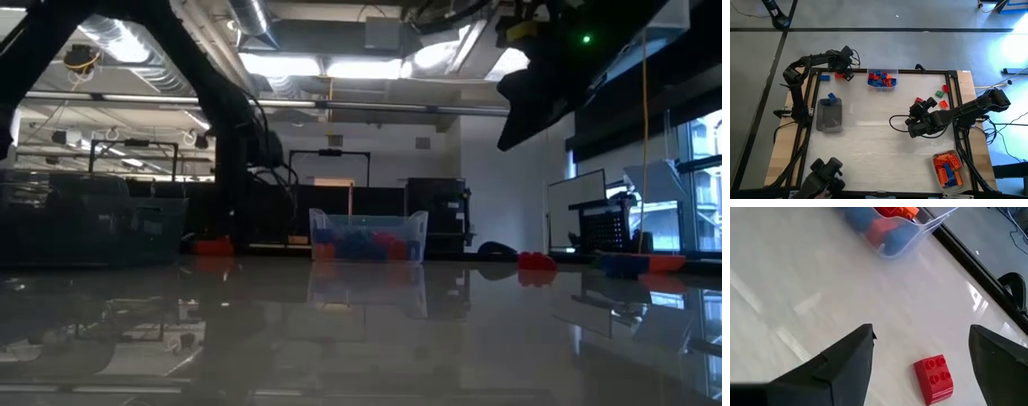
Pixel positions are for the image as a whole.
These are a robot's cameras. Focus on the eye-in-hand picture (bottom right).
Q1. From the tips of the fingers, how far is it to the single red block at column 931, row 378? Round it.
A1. 17cm

